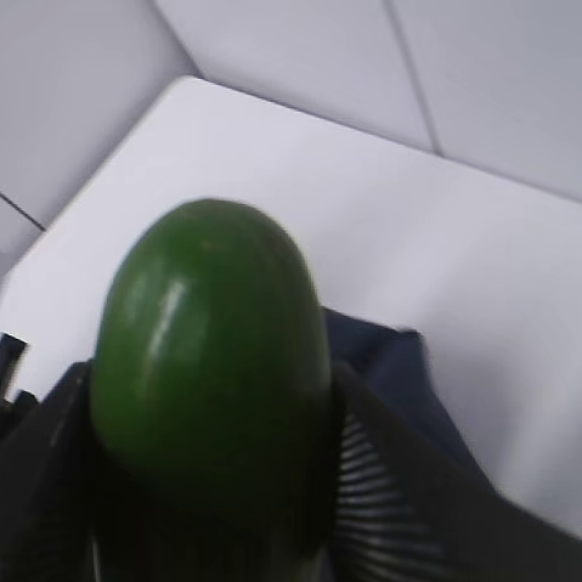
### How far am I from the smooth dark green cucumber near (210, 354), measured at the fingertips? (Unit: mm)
about 37 mm

